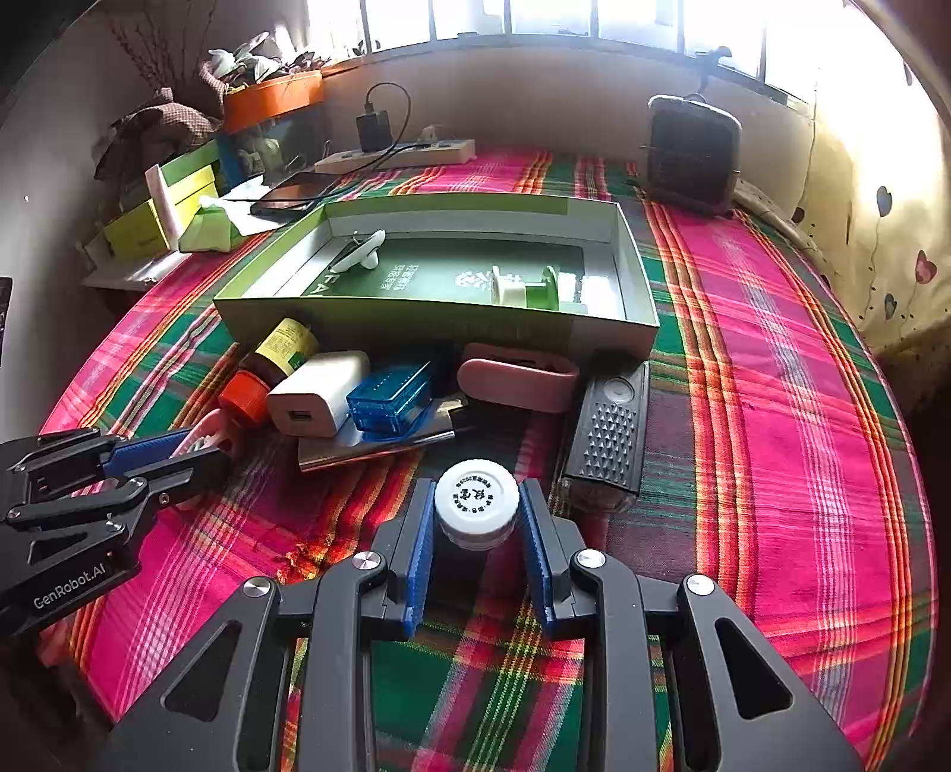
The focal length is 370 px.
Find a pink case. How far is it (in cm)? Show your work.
Location: (517, 377)
Endpoints: (460, 365), (574, 389)
Size in pixels = √((574 − 460)² + (389 − 365)²) = 116 px
Physical size ≈ 4.6 cm
Distance from the camera = focal length × physical size ÷ size in pixels = 370 × 4.6 ÷ 116 = 14.7 cm
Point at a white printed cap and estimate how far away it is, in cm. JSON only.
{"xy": [476, 505], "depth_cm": 10.8}
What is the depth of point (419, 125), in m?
0.52
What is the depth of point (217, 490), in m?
0.13
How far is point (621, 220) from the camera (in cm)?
20.6
